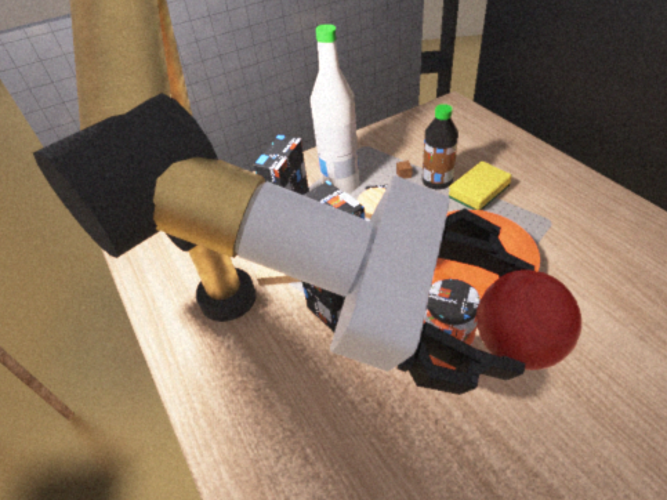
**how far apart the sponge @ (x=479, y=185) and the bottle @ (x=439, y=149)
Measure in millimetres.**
104 millimetres

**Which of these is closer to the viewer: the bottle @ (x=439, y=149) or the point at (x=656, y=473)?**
the point at (x=656, y=473)

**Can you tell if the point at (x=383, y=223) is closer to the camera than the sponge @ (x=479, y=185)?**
yes

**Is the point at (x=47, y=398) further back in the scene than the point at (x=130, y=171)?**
yes

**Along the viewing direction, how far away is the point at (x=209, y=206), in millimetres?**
262 millimetres

